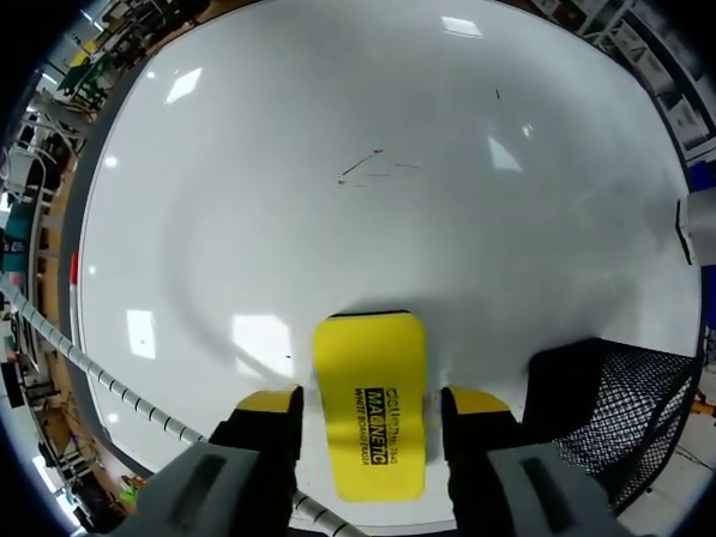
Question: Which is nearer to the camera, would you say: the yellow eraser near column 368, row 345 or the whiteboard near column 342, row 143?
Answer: yellow eraser

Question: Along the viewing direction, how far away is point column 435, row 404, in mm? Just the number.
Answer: 125

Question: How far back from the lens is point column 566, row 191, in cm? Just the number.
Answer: 12.7

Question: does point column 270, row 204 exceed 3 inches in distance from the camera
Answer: yep

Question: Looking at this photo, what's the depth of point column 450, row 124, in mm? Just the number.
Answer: 137

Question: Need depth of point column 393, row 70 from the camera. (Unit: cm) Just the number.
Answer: 14.5

